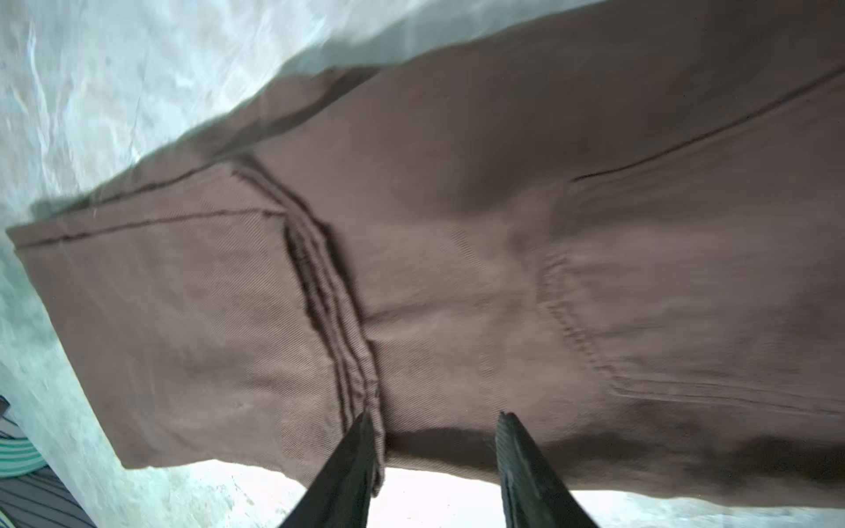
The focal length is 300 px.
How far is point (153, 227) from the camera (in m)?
0.203
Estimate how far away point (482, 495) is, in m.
0.217
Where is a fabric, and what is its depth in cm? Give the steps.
Pixel: (429, 244)
Opposite edges: (427, 54), (427, 469)
Span in the image = 469 - 54 = 415 px
Physical span: about 21.0 cm
Depth = focal length * physical span / span in the image = 300 * 21.0 / 415 = 15.2 cm
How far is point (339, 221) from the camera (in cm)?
16.1
